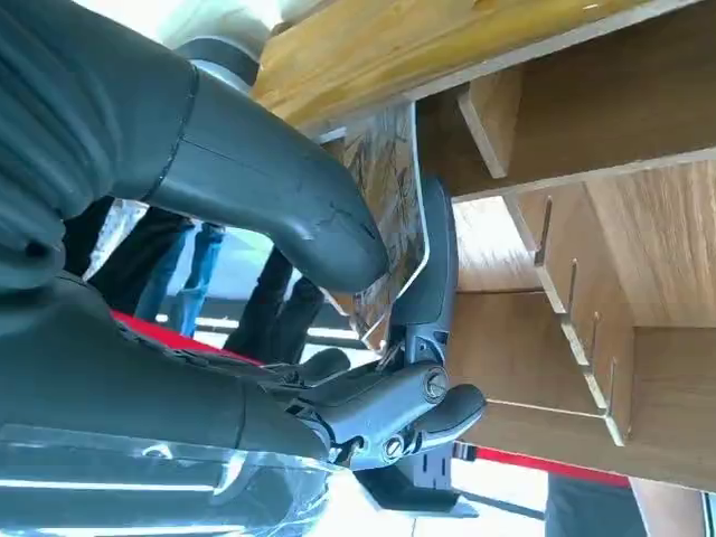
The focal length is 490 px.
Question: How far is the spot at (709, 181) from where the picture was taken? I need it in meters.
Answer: 0.145 meters

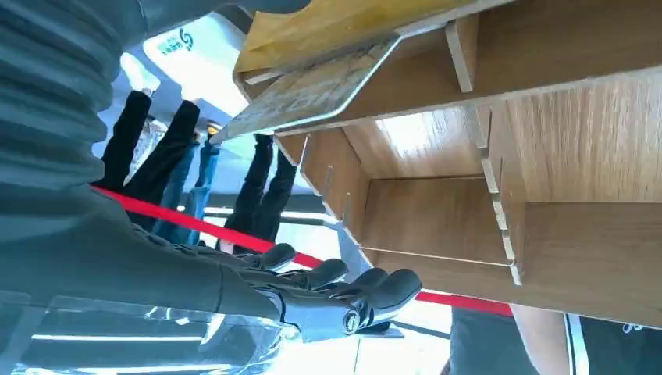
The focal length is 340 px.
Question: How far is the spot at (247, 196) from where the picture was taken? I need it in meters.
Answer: 1.996 meters

